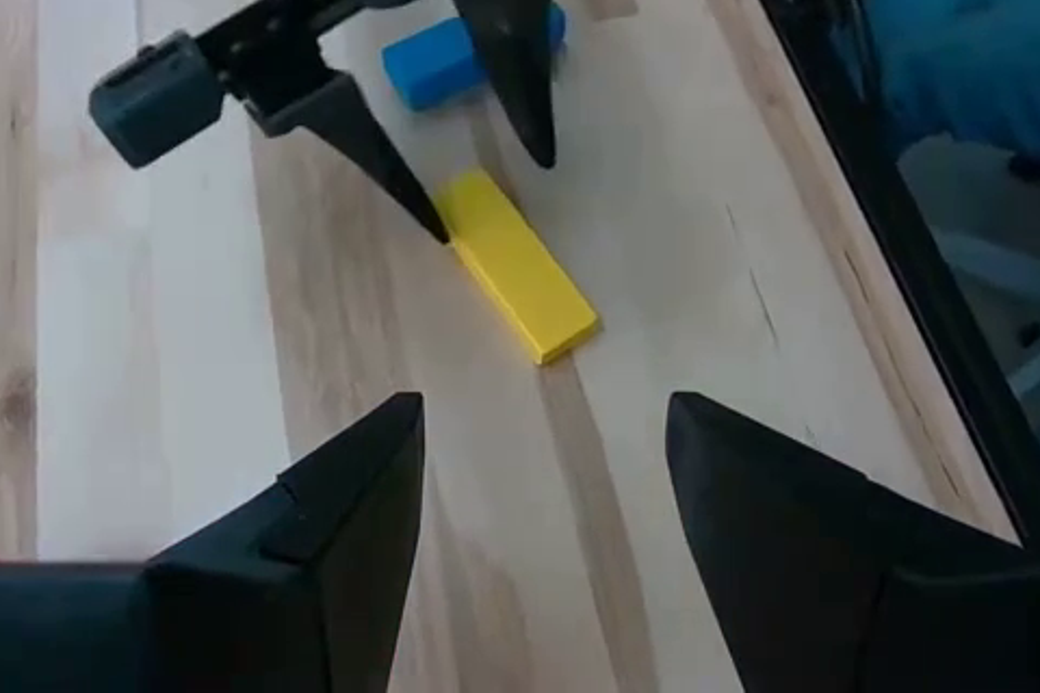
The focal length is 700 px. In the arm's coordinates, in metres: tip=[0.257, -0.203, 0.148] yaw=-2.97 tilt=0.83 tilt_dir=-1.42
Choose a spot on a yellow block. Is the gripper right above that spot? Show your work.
Yellow block: at (499, 247)
Spot straight below the gripper: (504, 560)
Gap right in the picture ~ -0.001 m
Gap up in the picture ~ 0.104 m
Picture right, in the arm's axes = (cos(yaw), sin(yaw)) = (cos(-2.97), sin(-2.97)) = (-0.985, -0.171)
Picture up, in the arm's axes = (-sin(yaw), cos(yaw)) = (0.171, -0.985)
Move = gap right * picture right + gap up * picture up = -0.001 * (-0.985, -0.171) + 0.104 * (0.171, -0.985) = (0.019, -0.102) m
Target = tip + move = (0.257, -0.203) + (0.019, -0.102) = (0.276, -0.305) m
Distance to move = sqrt(0.019**2 + (-0.102)**2) = 0.104 m
Lined up (within 0.02 m)? 0.104 >= 0.02, so no
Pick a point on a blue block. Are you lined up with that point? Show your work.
Blue block: at (432, 63)
Spot straight below the gripper: (504, 560)
Gap right in the picture ~ -0.027 m
Gap up in the picture ~ 0.184 m
Picture right, in the arm's axes = (cos(yaw), sin(yaw)) = (cos(-2.97), sin(-2.97)) = (-0.985, -0.171)
Picture up, in the arm's axes = (-sin(yaw), cos(yaw)) = (0.171, -0.985)
Move = gap right * picture right + gap up * picture up = -0.027 * (-0.985, -0.171) + 0.184 * (0.171, -0.985) = (0.058, -0.177) m
Target = tip + move = (0.257, -0.203) + (0.058, -0.177) = (0.315, -0.380) m
Distance to move = sqrt(0.058**2 + (-0.177)**2) = 0.186 m
Lined up (within 0.02 m)? 0.186 >= 0.02, so no
